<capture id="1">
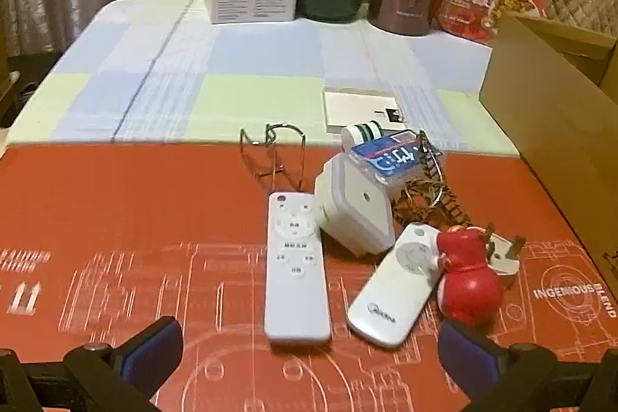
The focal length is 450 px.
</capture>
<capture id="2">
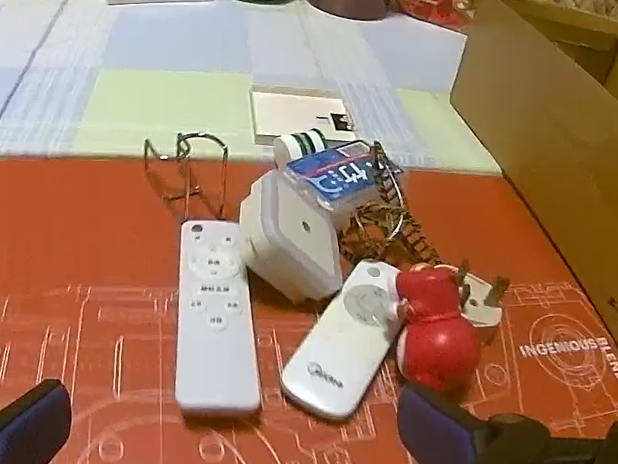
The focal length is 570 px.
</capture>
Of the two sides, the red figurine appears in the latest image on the right.
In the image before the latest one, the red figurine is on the right.
